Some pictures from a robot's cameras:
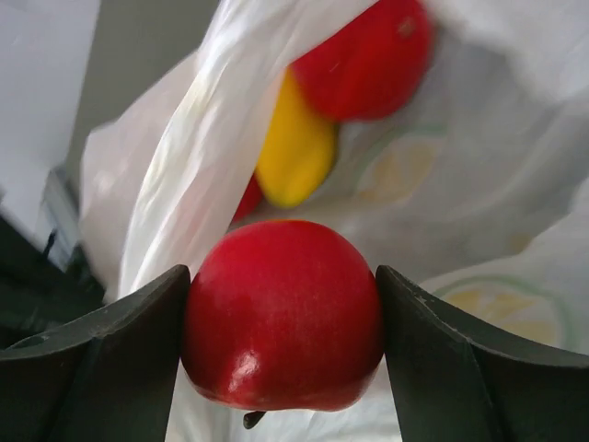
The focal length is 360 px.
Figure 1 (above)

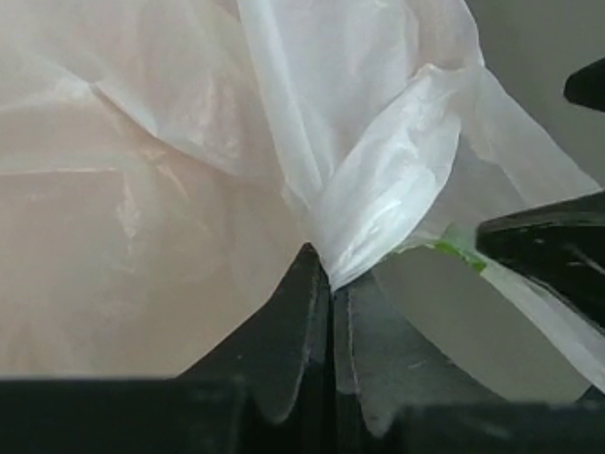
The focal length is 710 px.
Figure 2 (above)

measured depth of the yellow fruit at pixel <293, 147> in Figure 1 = 22.4 cm
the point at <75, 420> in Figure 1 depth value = 6.5 cm
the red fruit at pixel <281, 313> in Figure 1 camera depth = 10.5 cm
